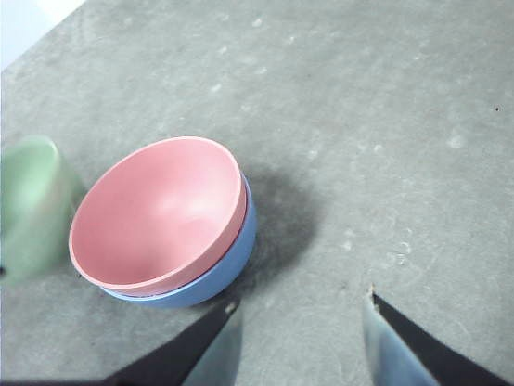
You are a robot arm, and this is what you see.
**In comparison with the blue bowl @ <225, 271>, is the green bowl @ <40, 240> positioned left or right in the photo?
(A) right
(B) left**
B

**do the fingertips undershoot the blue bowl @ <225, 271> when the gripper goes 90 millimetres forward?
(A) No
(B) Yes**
B

